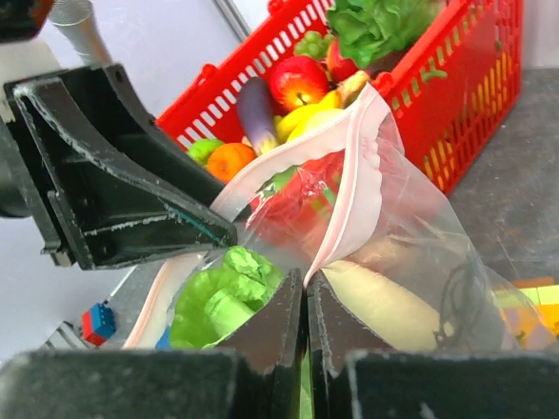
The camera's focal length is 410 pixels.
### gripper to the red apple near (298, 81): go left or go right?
Left

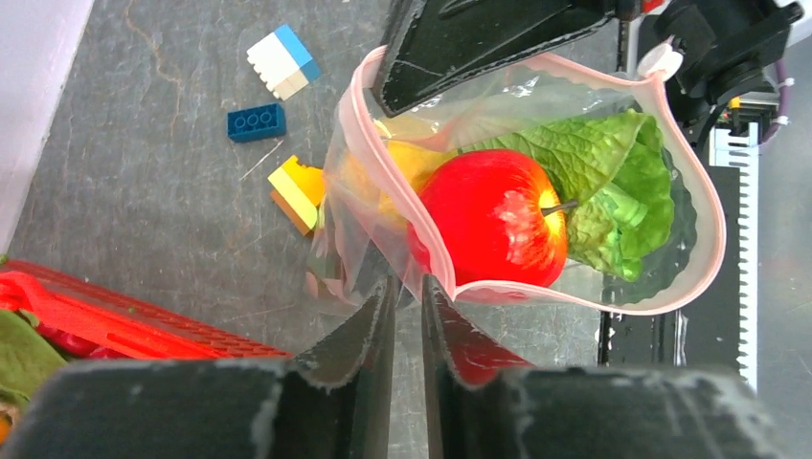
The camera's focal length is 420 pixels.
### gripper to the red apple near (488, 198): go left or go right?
Right

